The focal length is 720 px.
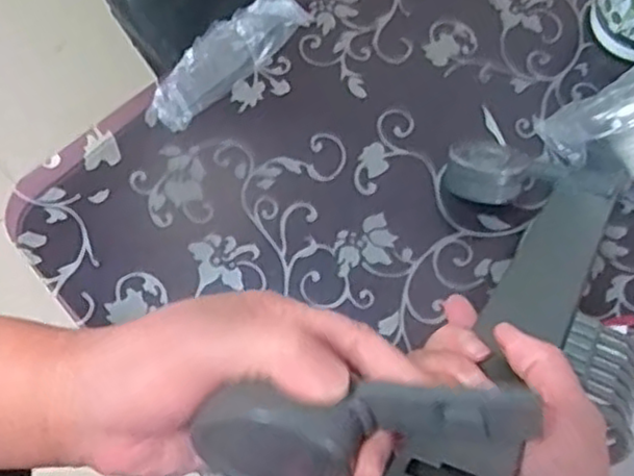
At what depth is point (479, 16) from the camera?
0.617 metres

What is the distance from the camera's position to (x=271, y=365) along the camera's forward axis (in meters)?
0.226

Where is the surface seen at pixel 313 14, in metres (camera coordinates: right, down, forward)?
(-0.003, -0.190, 0.620)

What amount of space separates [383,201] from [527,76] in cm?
16.4

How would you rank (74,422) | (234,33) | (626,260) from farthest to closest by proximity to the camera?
(234,33) > (626,260) > (74,422)

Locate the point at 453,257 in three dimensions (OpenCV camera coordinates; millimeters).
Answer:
(103, 15, 546)

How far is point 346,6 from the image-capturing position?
2.043 feet

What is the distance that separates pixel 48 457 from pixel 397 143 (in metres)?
0.385

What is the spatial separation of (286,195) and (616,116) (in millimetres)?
248

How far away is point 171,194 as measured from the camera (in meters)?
0.571

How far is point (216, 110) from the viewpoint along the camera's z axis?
0.589 m

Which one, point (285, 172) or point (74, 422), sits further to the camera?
point (285, 172)

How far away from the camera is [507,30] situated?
2.009 feet

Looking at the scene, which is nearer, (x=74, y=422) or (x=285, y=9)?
(x=74, y=422)

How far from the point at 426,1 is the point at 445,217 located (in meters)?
0.198

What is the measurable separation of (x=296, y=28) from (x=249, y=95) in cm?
7.1

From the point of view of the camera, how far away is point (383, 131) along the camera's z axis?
22.86 inches

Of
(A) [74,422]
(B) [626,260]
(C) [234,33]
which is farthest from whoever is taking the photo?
(C) [234,33]

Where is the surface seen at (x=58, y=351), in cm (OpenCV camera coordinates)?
(-9.0, 4.0, 25.1)

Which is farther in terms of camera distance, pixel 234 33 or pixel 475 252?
pixel 234 33

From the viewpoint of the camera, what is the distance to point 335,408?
238 millimetres

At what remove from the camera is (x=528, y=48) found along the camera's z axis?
1.992 feet

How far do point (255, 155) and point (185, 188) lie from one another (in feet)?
0.200
